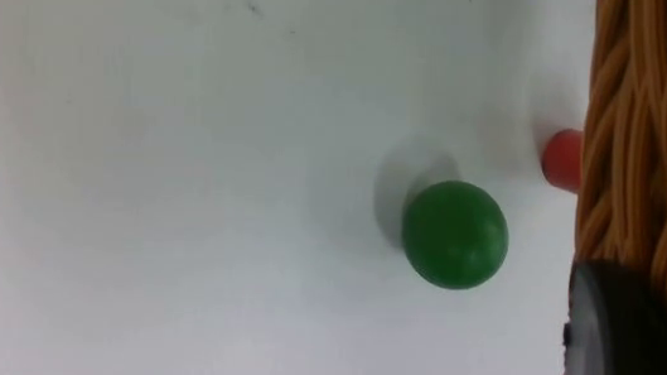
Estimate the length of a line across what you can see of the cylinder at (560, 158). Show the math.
Real size ≈ 2.6 cm
Endpoints: (559, 186), (562, 130)
Size in the image = √((562 − 559)² + (186 − 130)²) = 56 px
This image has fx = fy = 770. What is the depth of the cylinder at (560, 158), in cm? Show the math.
Distance = focal length × real size ÷ size in the image = 770 × 2.6 ÷ 56 = 35.8 cm
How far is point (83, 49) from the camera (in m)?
0.267
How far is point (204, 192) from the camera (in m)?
0.291
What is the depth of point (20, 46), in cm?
25.8
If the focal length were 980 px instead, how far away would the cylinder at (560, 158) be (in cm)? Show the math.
Distance = focal length × real size ÷ size in the image = 980 × 2.6 ÷ 56 = 45.5 cm
